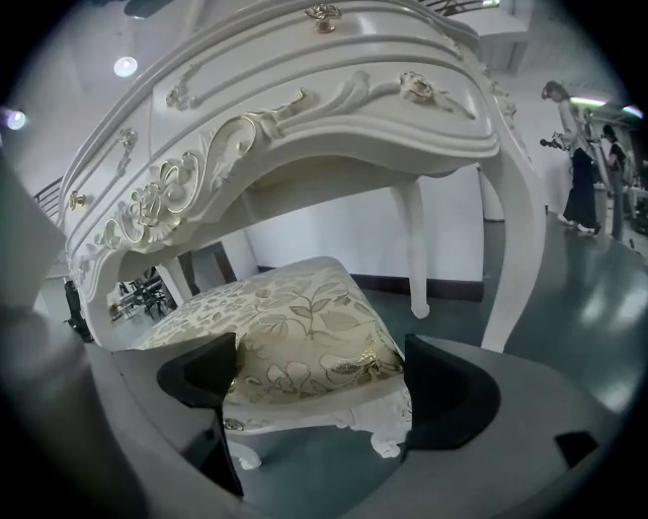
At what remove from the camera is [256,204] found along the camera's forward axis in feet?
1.184

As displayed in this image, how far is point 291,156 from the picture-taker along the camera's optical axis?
4.42 inches

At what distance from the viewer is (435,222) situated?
0.553 m

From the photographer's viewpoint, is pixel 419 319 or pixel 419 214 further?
pixel 419 319

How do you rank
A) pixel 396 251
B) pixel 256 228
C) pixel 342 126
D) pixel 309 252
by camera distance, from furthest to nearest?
pixel 256 228
pixel 309 252
pixel 396 251
pixel 342 126

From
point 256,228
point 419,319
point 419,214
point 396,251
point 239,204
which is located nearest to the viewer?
point 239,204

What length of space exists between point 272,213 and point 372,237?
579 millimetres

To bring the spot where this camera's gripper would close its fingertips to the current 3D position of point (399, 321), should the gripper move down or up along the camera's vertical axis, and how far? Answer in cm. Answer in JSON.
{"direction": "down", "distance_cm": 22.1}

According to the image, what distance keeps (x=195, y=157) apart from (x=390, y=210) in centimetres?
74.7

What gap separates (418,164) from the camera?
0.358ft

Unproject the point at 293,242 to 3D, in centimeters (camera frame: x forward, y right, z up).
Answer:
(132.9, -26.4, 15.0)

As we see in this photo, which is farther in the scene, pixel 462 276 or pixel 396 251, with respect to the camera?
pixel 396 251

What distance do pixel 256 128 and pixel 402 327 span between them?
2.376 feet

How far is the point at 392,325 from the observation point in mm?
603

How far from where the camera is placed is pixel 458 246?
520 millimetres

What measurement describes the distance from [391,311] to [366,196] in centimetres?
59.1

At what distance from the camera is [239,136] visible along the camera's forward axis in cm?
8.9

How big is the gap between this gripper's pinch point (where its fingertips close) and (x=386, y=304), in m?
0.738

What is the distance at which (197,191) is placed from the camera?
98 mm

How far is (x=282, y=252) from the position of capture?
150.8cm

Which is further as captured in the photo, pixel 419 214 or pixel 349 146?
pixel 419 214

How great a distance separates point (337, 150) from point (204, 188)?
0.115m

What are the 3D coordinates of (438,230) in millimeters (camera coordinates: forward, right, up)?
(556, 494, 124)

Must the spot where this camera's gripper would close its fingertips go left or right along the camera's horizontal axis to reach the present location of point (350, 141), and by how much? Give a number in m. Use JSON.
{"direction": "right", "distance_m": 0.028}

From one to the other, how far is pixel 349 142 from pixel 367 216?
725 millimetres

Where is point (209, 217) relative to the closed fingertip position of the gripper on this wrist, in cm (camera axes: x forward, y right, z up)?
(1.2, -9.7, 9.2)

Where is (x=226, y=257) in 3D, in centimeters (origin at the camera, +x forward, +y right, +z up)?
(151.5, -105.9, 1.9)
